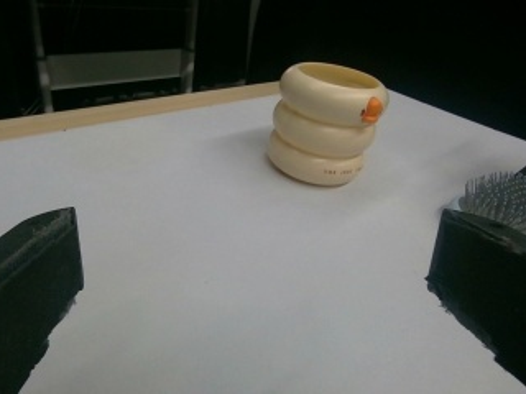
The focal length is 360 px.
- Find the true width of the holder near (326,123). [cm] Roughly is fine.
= 10
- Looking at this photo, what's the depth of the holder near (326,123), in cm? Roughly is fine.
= 32
